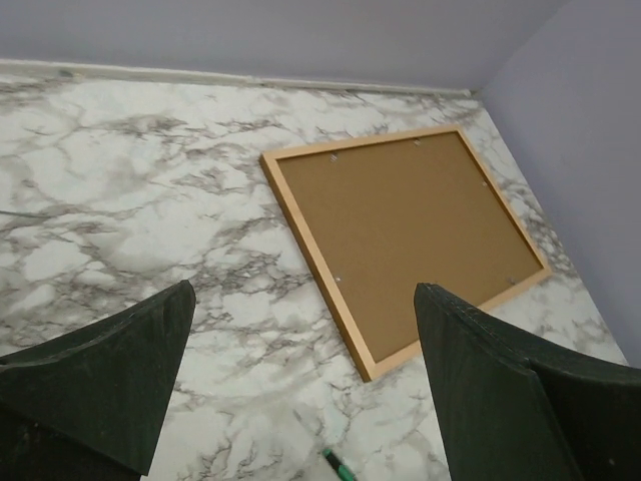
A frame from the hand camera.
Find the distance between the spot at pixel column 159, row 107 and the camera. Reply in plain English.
Around 532 mm.
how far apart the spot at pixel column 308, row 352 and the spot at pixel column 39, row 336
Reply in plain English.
Roughly 276 mm in a straight line.
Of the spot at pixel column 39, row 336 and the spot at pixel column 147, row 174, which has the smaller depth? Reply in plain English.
Looks like the spot at pixel column 39, row 336.
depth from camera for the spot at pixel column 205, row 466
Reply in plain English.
Close to 379 mm.
